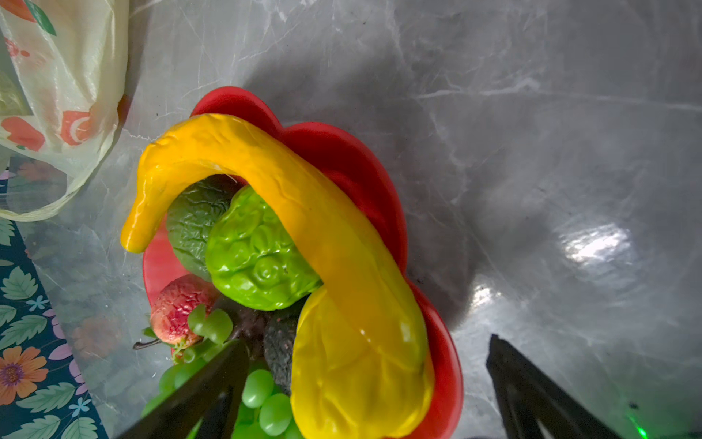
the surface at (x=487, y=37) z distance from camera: 11.5 cm
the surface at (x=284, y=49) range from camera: 16.5 cm
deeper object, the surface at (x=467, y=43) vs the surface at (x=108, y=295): the surface at (x=108, y=295)
